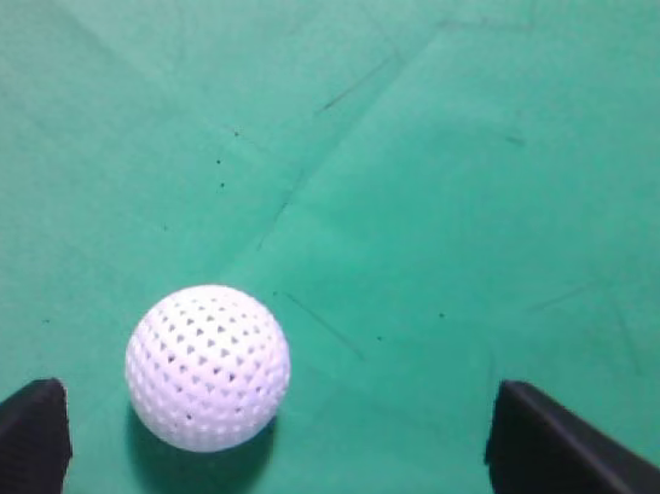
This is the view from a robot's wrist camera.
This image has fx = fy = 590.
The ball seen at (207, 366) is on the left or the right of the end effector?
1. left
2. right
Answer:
1.
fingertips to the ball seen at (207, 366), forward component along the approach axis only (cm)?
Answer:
0.7 cm.
